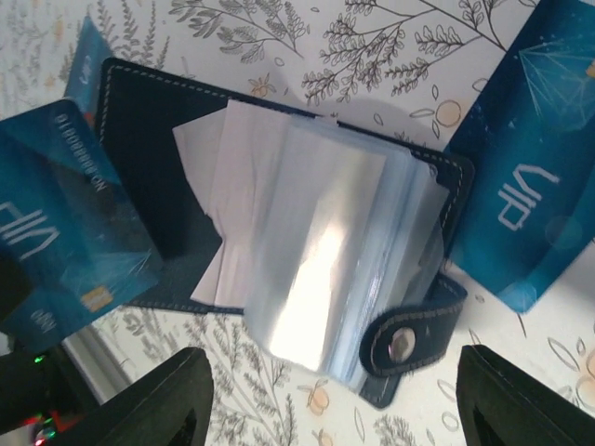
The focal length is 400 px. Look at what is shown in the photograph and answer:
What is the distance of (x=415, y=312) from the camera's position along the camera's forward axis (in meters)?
0.11

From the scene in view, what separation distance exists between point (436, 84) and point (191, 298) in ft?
0.46

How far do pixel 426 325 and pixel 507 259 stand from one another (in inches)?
1.47

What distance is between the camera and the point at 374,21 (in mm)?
151

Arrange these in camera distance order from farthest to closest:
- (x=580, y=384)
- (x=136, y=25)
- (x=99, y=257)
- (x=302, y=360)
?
(x=136, y=25)
(x=302, y=360)
(x=99, y=257)
(x=580, y=384)

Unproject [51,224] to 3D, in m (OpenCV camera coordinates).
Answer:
(-0.073, 0.000, 0.125)

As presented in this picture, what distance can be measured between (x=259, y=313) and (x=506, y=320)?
0.10m

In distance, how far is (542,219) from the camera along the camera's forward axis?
0.12 meters

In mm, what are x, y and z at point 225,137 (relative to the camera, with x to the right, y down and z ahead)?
(-29, -35, 167)

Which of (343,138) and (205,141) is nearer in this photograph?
(343,138)

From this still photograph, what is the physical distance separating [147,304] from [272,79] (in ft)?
0.39

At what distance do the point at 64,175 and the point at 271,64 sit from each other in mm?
106

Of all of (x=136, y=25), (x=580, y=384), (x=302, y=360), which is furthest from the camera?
(x=136, y=25)

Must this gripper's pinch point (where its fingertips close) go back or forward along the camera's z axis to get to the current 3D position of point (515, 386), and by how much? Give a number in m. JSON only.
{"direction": "back", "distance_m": 0.027}

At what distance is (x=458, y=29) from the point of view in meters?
0.13

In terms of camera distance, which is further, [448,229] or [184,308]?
[184,308]

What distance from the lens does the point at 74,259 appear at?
137mm

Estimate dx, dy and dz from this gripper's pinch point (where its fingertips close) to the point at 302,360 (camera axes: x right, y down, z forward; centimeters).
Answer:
(-0.8, 2.2, 6.9)

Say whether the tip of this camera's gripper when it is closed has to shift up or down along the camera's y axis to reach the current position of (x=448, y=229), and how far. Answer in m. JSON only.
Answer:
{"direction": "up", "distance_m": 0.033}

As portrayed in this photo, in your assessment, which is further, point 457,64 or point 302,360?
point 302,360

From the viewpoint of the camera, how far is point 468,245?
0.434 ft

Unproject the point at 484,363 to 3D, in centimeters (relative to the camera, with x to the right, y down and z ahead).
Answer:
(3.9, 2.9, 8.0)

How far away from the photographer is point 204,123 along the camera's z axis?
6.52 inches

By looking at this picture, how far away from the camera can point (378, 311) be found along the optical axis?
141mm

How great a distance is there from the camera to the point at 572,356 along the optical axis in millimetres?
114

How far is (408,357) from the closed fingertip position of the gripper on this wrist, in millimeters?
28

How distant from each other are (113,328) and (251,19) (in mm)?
241
